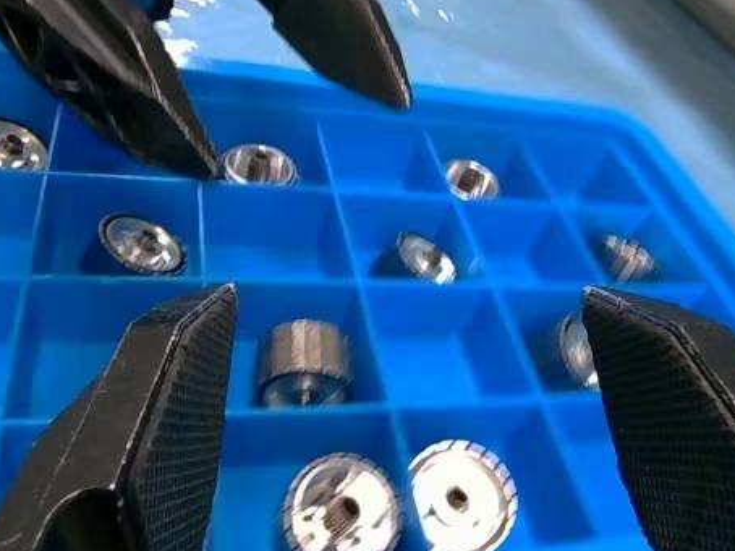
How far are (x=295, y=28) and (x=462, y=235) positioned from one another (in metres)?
0.117

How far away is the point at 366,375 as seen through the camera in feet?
0.705

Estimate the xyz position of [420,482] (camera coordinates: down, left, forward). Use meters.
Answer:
(0.062, -0.015, 0.193)

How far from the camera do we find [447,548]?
0.605 feet

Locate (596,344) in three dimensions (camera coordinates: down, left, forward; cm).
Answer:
(1.1, -3.6, 10.2)

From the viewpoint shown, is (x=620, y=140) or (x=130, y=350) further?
(x=620, y=140)

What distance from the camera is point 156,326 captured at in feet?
0.264

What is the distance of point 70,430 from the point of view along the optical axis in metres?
0.065

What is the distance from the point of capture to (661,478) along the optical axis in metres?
0.083

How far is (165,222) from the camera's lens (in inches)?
9.26

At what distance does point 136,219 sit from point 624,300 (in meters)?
0.183

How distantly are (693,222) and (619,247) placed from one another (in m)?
0.033

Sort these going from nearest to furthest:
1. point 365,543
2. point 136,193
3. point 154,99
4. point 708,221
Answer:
point 154,99 < point 365,543 < point 136,193 < point 708,221

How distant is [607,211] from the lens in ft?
0.980

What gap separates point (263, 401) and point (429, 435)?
0.181 feet

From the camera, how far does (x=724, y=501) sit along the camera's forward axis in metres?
0.069

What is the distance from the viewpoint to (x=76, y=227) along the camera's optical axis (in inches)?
8.68

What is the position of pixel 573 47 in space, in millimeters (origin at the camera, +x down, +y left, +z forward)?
(-190, -173, 533)

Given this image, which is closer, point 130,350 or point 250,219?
point 130,350

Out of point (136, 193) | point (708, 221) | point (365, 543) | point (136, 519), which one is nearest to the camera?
point (136, 519)

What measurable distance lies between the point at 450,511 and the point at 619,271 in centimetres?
14.8

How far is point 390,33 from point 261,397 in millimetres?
119

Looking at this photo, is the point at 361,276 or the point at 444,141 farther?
the point at 444,141
